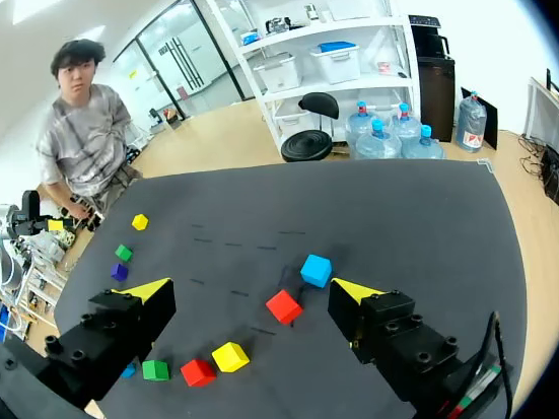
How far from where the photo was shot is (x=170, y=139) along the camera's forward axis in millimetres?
3355

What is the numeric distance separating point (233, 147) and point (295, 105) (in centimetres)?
93.7

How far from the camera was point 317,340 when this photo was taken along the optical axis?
0.23 m

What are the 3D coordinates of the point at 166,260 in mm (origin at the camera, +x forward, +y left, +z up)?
(392, 231, -107)

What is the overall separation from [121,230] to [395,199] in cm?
72.3

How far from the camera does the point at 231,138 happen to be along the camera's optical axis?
242.8cm

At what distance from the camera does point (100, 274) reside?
1.412ft

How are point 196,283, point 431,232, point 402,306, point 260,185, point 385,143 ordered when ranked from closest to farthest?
1. point 402,306
2. point 431,232
3. point 196,283
4. point 260,185
5. point 385,143

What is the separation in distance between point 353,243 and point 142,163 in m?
3.92

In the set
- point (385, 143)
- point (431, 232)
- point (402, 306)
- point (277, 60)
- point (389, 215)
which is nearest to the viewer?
point (402, 306)

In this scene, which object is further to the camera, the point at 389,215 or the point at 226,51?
the point at 226,51

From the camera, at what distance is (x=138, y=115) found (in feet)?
12.56

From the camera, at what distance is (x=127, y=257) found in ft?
1.40

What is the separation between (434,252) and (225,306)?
12.47 inches

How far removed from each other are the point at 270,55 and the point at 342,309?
1951mm

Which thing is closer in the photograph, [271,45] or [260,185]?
[260,185]

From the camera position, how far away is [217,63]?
2.80m

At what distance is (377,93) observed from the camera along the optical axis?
1.31m

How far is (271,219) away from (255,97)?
135.68 inches

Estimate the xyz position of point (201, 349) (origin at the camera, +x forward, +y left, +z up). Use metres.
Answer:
(0.250, 0.109, -0.207)

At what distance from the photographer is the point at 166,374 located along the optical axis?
0.22m

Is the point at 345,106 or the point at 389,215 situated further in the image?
the point at 345,106

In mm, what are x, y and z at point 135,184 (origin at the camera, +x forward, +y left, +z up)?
(732, 587, 104)
